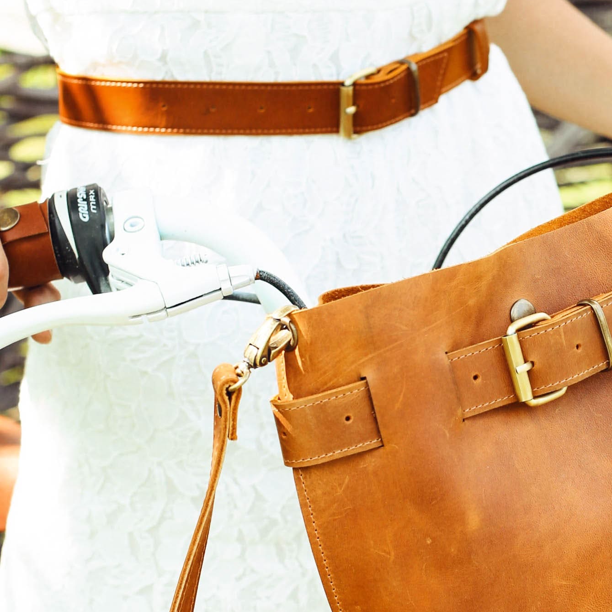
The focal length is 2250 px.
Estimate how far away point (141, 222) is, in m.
1.225
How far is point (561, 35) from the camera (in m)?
1.685
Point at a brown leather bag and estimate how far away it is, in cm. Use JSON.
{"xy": [553, 550], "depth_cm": 117.4}
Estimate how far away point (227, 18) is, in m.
1.417
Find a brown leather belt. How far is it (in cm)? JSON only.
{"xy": [275, 98], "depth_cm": 143.8}
